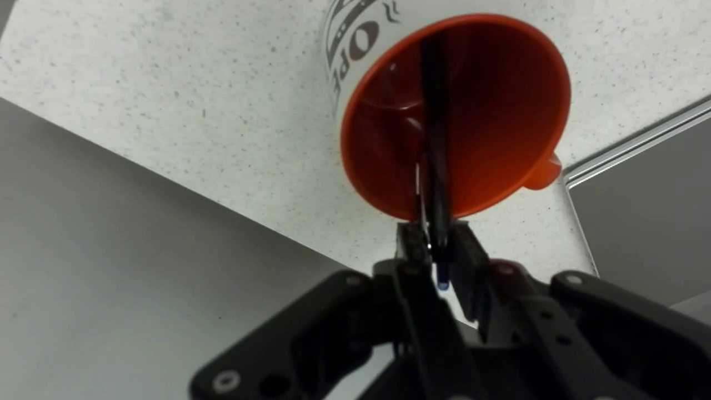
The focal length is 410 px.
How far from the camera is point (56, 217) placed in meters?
0.263

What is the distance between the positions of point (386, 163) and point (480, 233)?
0.556 ft

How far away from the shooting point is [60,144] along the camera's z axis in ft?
0.979

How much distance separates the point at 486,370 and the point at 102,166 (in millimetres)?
317

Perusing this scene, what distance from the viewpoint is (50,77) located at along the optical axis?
0.207 metres

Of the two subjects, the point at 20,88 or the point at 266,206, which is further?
the point at 266,206

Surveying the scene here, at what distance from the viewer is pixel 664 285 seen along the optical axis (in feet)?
1.267

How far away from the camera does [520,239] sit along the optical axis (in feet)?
1.108

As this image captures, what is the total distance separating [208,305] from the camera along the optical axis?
0.990 feet

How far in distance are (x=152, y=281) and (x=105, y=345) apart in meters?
0.051

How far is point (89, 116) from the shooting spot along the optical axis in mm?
224

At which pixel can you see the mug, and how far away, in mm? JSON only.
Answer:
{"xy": [500, 125], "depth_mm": 172}

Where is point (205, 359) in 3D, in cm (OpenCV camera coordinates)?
(-10.5, 10.9, 28.2)

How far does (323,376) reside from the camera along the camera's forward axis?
105mm

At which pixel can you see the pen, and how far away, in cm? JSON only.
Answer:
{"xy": [439, 183], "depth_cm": 16.1}

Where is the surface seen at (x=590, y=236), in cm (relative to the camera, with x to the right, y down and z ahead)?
(18.7, 2.8, 32.8)

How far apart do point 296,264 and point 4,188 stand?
20.9 cm

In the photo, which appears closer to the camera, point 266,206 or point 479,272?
point 479,272

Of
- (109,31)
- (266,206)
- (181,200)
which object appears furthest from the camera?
(181,200)
